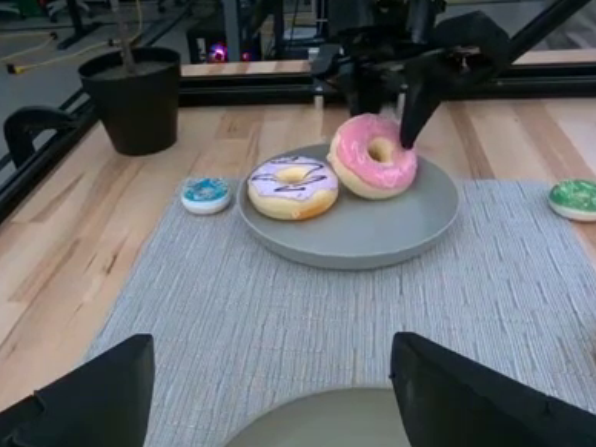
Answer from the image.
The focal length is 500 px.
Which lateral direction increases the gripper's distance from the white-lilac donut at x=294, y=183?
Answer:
left
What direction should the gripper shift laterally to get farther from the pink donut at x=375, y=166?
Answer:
left
